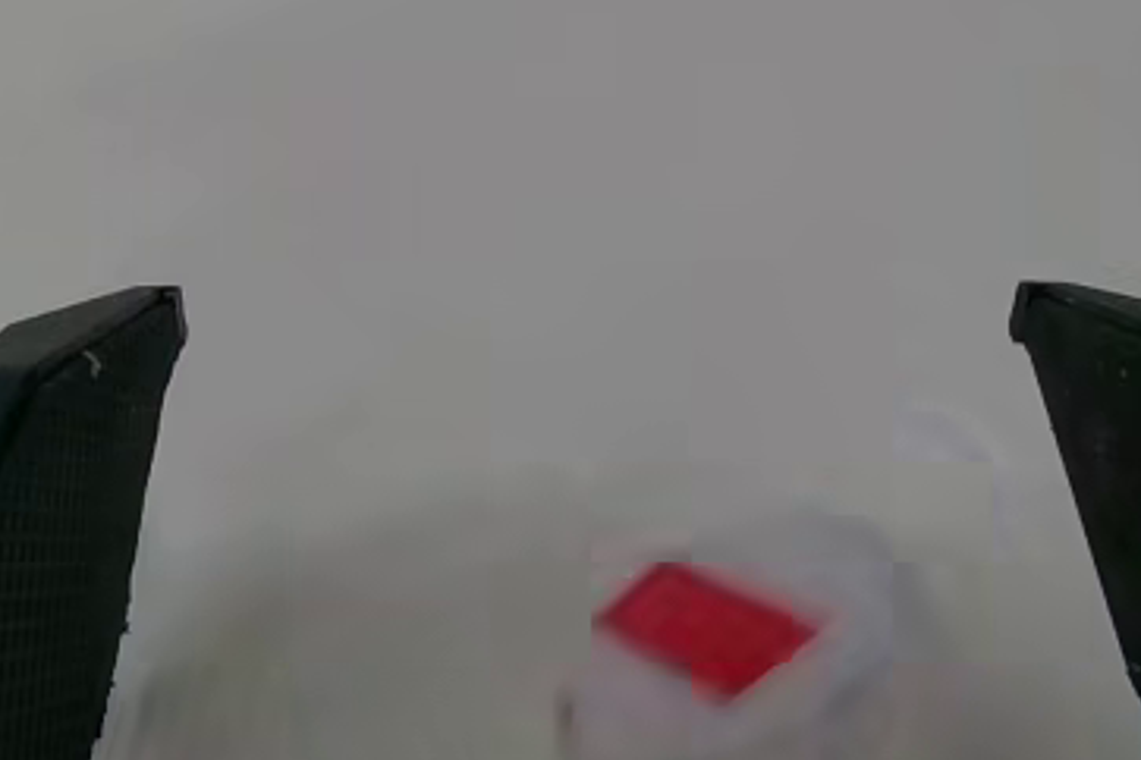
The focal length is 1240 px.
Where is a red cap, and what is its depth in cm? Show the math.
Location: (708, 629)
Opposite edges: (627, 590), (776, 665)
Size in pixels = sqrt((776 - 627)^2 + (665 - 590)^2) = 167 px
Physical size ≈ 1.7 cm
Distance = focal length * physical size / size in pixels = 1240 * 1.7 / 167 = 12.6 cm
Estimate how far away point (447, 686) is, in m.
0.13
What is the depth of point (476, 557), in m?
0.14
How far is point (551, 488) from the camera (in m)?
0.14
